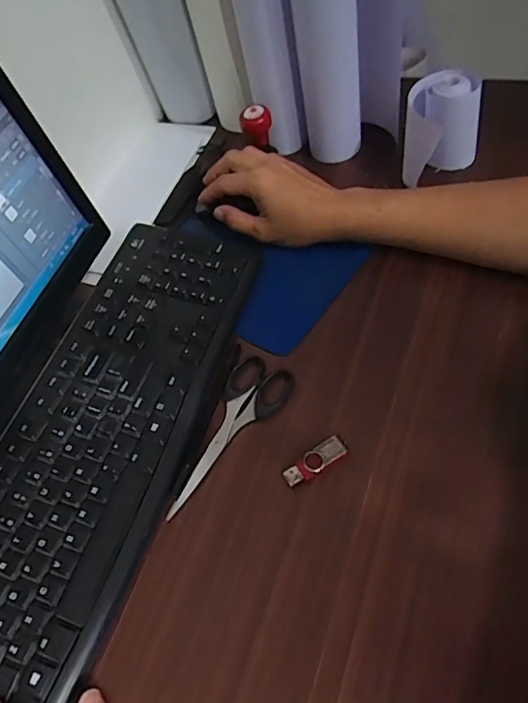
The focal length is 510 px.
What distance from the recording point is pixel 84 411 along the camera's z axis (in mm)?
439

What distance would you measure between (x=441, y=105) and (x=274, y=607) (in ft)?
1.516

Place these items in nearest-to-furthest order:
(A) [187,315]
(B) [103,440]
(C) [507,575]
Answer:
1. (C) [507,575]
2. (B) [103,440]
3. (A) [187,315]

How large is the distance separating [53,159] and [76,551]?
307mm

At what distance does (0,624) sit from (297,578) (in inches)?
8.31

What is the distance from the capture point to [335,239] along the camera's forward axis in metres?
0.508

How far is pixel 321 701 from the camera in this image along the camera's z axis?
1.036 ft

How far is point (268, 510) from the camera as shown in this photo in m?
0.393

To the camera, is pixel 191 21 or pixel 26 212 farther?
pixel 191 21

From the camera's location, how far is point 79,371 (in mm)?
463

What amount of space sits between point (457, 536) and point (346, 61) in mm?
443

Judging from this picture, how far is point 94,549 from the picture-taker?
386 mm

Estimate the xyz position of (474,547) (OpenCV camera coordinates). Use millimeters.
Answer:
(146, 135, 354)

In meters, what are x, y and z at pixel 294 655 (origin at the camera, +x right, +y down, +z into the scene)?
(0.020, 0.199, 0.336)

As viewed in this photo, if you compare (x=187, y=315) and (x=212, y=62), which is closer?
(x=187, y=315)

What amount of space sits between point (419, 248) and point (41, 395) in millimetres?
372

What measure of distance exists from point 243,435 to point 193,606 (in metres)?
0.132

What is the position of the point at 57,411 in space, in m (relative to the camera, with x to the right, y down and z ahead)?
(-0.177, 0.052, 0.441)

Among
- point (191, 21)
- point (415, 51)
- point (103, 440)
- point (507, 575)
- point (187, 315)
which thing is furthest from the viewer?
point (415, 51)

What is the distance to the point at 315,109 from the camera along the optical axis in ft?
1.872

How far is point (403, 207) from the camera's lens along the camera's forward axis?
477mm

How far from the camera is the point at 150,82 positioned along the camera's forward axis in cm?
66.0

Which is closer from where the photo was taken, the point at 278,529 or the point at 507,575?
the point at 507,575
